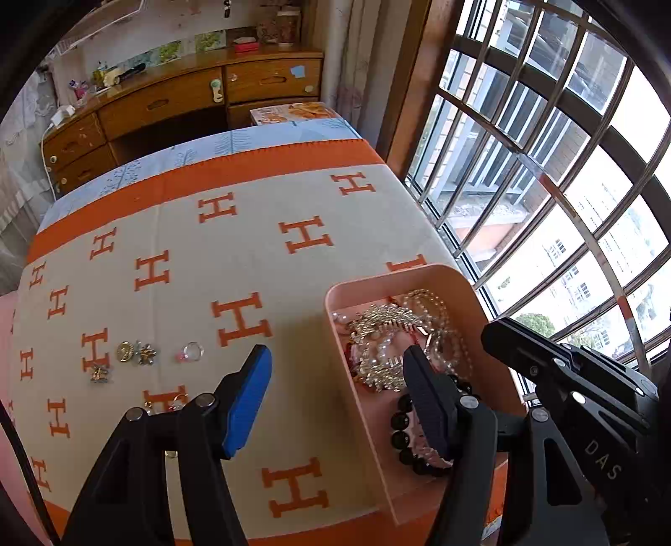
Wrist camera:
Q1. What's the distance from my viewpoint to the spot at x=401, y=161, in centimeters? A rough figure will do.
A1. Maybe 80 cm.

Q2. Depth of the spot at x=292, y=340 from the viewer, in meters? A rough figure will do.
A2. Its depth is about 0.21 m.

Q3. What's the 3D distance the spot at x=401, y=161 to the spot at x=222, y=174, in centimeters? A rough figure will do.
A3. They're about 69 cm apart.

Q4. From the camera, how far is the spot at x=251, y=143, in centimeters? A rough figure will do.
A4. Roughly 35 cm from the viewpoint.

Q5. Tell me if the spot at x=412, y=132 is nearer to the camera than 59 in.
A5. Yes

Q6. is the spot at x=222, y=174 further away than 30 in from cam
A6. No

